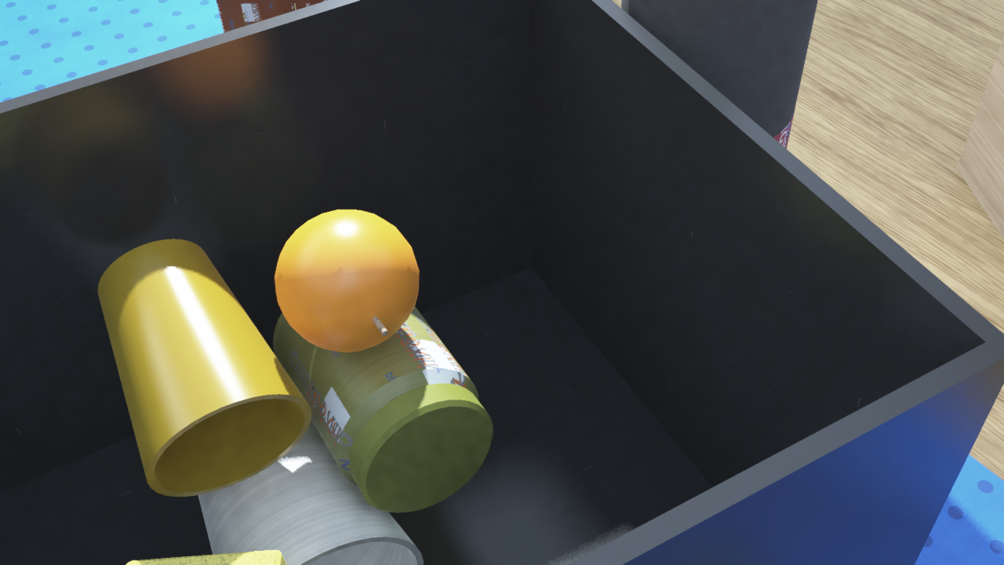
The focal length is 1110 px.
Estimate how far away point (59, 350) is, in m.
0.537
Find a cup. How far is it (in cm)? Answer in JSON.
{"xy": [195, 372], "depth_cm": 43.7}
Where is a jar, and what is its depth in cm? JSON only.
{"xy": [392, 413], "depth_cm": 45.9}
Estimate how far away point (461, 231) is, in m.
0.629
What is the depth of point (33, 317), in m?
0.517
